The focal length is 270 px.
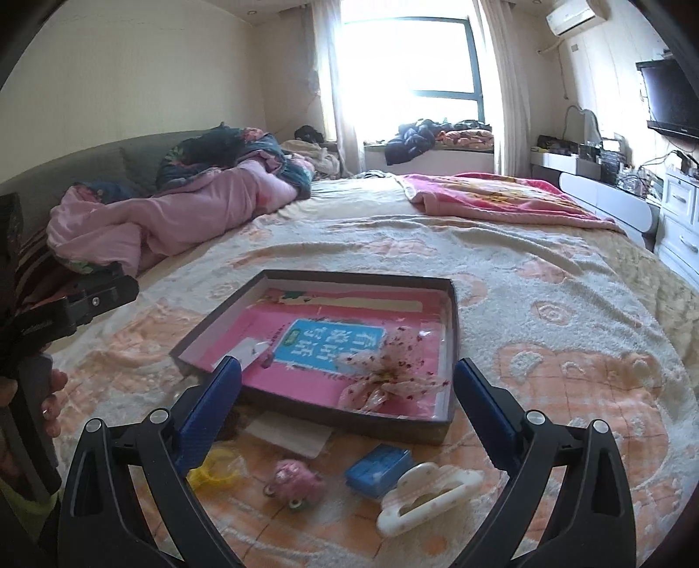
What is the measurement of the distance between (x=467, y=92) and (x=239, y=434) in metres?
3.706

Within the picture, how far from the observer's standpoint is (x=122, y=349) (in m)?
0.327

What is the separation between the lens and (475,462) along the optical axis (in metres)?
0.160

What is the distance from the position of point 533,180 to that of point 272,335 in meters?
1.586

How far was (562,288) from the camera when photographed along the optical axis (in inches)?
13.30

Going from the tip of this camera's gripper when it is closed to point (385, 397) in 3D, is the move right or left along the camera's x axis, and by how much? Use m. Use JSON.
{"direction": "right", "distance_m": 0.032}

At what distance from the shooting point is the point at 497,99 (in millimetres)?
1886

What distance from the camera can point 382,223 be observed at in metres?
0.678

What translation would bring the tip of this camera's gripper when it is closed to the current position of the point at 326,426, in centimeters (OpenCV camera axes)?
(-1.8, 8.2, 7.6)

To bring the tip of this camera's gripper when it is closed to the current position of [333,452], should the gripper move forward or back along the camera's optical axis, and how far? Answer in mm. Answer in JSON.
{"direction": "forward", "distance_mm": 58}

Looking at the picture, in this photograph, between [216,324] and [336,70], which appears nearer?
[216,324]

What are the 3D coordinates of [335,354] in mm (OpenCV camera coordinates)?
(-12, 76, 294)

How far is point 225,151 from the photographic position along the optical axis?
114.9cm

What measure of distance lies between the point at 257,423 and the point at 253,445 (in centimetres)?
2.1

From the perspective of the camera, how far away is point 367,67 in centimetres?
243.9

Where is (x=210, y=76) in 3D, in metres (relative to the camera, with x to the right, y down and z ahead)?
(-1.223, -1.899, 1.617)

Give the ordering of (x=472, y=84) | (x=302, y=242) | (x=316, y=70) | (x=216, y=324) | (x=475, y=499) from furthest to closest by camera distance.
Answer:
(x=472, y=84) → (x=316, y=70) → (x=302, y=242) → (x=216, y=324) → (x=475, y=499)

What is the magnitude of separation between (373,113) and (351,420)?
329.3cm

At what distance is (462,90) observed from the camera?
2422 mm

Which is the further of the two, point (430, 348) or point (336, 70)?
point (336, 70)

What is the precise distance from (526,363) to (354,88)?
2852mm

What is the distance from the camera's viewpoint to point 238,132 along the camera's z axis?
1.186 metres

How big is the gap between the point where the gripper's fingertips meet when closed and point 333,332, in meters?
0.202

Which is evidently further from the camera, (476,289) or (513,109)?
(513,109)

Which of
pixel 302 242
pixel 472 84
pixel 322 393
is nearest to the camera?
pixel 322 393

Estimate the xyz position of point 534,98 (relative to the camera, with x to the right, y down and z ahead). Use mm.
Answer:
(1970, -1974, 1754)

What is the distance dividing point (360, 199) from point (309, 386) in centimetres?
92.3
